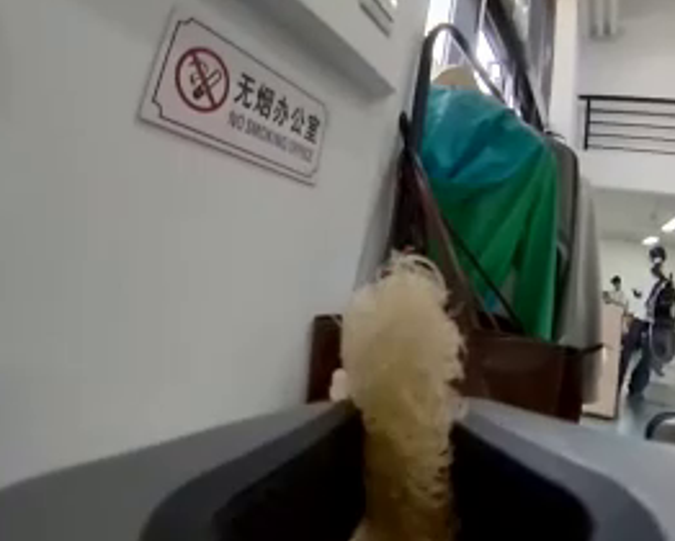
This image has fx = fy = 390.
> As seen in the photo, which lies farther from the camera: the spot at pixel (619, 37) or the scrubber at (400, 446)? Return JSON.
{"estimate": "spot at pixel (619, 37)"}
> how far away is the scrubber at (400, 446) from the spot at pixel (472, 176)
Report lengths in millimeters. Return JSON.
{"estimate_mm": 657}
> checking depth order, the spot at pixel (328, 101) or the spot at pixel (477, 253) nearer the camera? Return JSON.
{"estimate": "spot at pixel (328, 101)"}
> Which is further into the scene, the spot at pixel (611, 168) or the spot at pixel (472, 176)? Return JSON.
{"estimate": "spot at pixel (611, 168)"}
